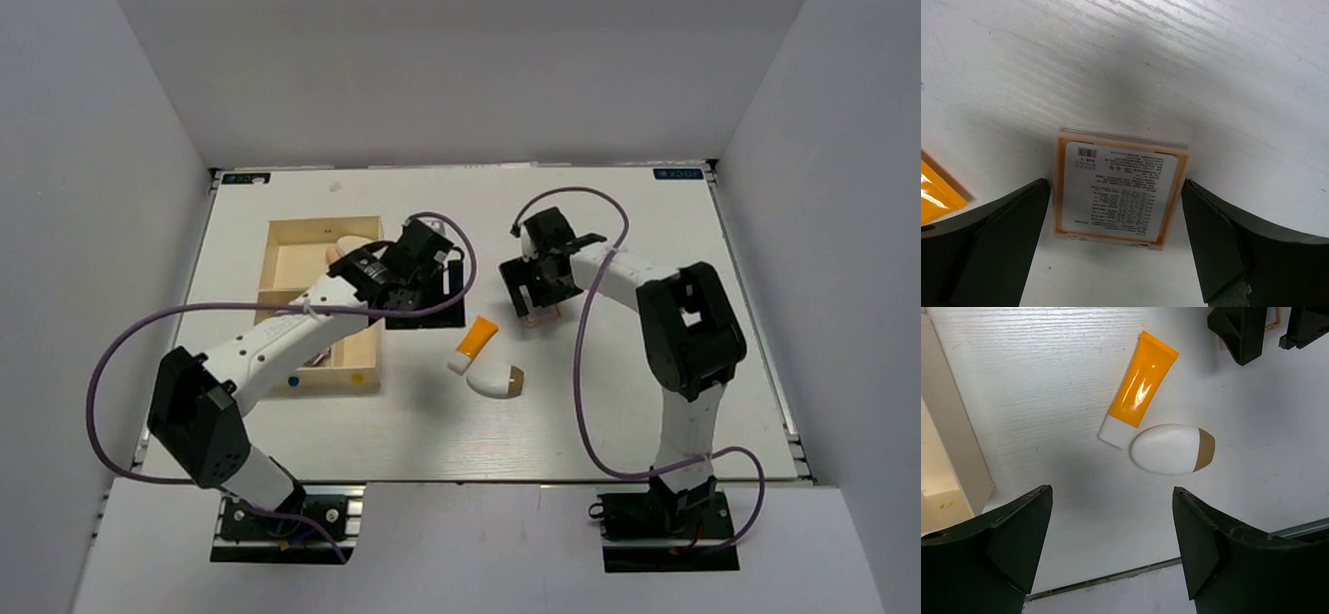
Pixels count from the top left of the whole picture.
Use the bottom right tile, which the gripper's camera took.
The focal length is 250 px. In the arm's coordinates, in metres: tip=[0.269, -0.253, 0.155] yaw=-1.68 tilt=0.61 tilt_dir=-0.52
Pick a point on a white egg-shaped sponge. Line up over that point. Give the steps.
White egg-shaped sponge: at (1167, 449)
Spot straight below the gripper: (1082, 438)
Gap right in the picture ≈ 0.092 m
Gap up in the picture ≈ -0.013 m
Picture right, in the arm's axes = (cos(yaw), sin(yaw)) = (cos(-1.68), sin(-1.68)) = (-0.109, -0.994)
Picture up, in the arm's axes = (-sin(yaw), cos(yaw)) = (0.994, -0.109)
Move = gap right * picture right + gap up * picture up = 0.092 * (-0.109, -0.994) + (-0.013) * (0.994, -0.109) = (-0.023, -0.090) m
New position = tip + move = (0.269, -0.253) + (-0.023, -0.090) = (0.246, -0.343) m
Length of the move = sqrt((-0.023)^2 + (-0.090)^2) = 0.093 m
Lined up before moving (within 0.02 m)? 0.093 >= 0.02, so no
